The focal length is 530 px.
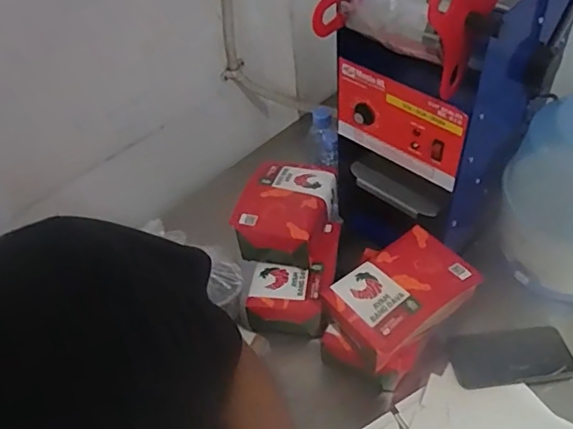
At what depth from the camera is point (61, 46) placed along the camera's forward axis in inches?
32.89

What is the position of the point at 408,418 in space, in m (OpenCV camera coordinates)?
(0.161, 0.269, 0.699)

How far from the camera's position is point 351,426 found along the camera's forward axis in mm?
697

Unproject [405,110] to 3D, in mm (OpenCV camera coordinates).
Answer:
(150, -131, 669)

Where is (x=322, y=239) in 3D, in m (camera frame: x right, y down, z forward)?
(0.056, 0.039, 0.829)

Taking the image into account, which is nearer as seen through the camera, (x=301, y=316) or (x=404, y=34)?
(x=404, y=34)

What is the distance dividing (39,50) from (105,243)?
0.635 metres

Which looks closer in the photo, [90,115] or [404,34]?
[404,34]

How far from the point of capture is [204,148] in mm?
1101

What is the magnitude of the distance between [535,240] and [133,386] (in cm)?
60.5

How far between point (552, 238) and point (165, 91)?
0.717m

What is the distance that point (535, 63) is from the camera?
0.662 m

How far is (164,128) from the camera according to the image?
103.7 centimetres

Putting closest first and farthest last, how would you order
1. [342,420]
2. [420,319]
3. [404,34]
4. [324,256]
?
[404,34], [420,319], [342,420], [324,256]

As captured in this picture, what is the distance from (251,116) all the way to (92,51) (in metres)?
0.374

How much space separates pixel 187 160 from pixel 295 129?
23.9 cm

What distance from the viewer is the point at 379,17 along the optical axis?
1.845ft

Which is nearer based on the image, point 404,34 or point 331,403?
point 404,34

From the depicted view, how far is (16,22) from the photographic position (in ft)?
2.470

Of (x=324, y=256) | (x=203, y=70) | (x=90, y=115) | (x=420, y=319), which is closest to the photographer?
(x=420, y=319)

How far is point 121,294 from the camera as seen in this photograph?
0.330 m

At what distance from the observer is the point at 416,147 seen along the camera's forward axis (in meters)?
0.696

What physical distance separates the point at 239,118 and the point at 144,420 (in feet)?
2.775
